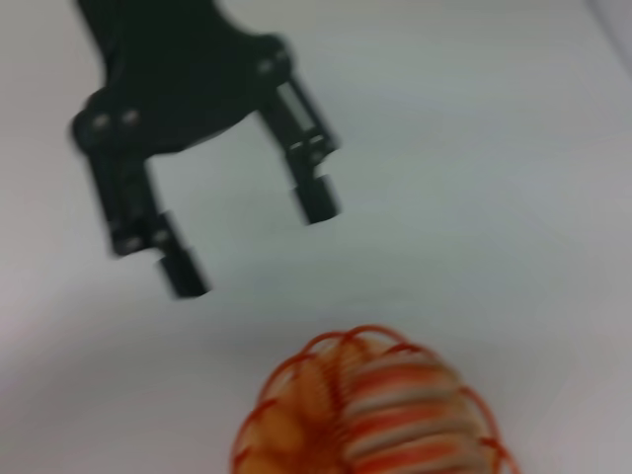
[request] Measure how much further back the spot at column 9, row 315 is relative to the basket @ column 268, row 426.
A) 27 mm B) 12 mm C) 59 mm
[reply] C)
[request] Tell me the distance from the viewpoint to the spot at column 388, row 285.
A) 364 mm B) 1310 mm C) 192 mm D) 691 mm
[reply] A)
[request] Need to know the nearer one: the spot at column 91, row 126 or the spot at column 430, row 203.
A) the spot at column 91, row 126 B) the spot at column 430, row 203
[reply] A)
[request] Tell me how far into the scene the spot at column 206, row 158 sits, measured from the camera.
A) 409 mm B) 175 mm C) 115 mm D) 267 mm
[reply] A)
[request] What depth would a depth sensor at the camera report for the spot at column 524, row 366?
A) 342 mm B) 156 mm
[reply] A)
